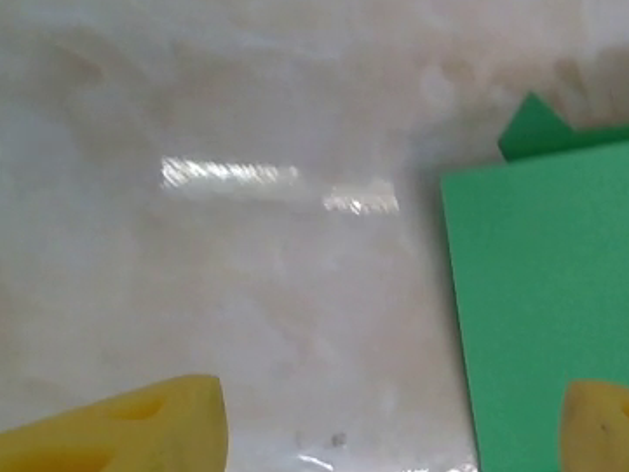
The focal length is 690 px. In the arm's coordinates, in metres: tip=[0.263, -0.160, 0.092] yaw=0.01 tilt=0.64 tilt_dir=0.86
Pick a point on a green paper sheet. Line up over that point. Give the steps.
Green paper sheet: at (619, 255)
Where the gripper would land: (249, 306)
Offset right in the picture ≈ 0.099 m
Offset up in the picture ≈ 0.010 m
Picture right, in the arm's axes = (cos(yaw), sin(yaw)) = (cos(0.01), sin(0.01)) = (1.000, 0.010)
Picture up, in the arm's axes = (-sin(yaw), cos(yaw)) = (-0.010, 1.000)
Move = offset right × picture right + offset up × picture up = 0.099 × (1.000, 0.010) + 0.010 × (-0.010, 1.000) = (0.099, 0.011) m
Goal = tip + move = (0.263, -0.160) + (0.099, 0.011) = (0.362, -0.149) m
Distance to move = √(0.099² + 0.011²) = 0.100 m
Lined up already (within 0.02 m)? 0.100 ≥ 0.02, so no
